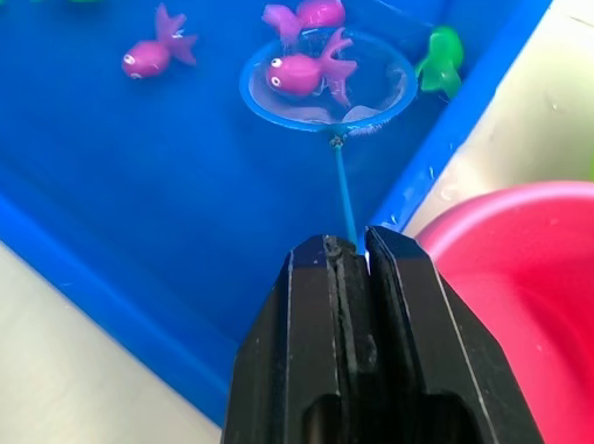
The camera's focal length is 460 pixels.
point [318, 29] distance to camera: 22.0 centimetres.
point [442, 315] distance to camera: 6.3 centimetres.
point [567, 401] distance to camera: 17.0 centimetres.
point [426, 164] distance to camera: 14.2 centimetres.
point [71, 400] distance to camera: 19.7 centimetres.
point [593, 338] distance to camera: 16.8 centimetres.
